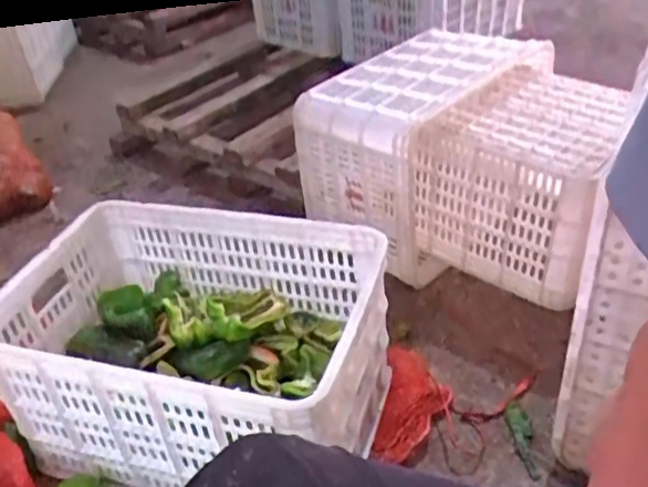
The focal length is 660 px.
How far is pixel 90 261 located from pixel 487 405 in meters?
0.671

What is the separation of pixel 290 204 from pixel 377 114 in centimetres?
55.6

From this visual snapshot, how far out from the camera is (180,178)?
159.4 centimetres

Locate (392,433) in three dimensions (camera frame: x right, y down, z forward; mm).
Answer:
(100, 278, 960)

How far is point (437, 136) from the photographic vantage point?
3.606 ft

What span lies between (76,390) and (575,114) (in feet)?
2.961

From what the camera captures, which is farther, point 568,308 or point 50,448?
point 568,308

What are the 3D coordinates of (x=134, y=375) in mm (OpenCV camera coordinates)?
(-219, 152, 756)

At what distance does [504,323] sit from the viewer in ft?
3.786

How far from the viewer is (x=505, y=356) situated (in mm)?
1102

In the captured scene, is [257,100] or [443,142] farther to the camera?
[257,100]

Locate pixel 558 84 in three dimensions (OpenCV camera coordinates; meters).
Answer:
(0.437, -0.295, 1.218)

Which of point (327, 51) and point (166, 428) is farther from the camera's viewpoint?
point (327, 51)

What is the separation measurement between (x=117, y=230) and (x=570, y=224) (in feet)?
2.405

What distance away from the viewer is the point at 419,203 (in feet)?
3.875

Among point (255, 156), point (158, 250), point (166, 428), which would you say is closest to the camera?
point (166, 428)

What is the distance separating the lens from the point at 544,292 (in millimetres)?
1157

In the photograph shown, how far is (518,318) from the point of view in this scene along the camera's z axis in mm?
1161

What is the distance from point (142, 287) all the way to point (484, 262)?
24.41 inches

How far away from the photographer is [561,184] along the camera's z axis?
1.042 metres

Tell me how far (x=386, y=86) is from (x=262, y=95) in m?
0.514

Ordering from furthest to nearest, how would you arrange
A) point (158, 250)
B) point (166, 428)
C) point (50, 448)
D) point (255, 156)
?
1. point (255, 156)
2. point (158, 250)
3. point (50, 448)
4. point (166, 428)

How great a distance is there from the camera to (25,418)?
92.8 cm
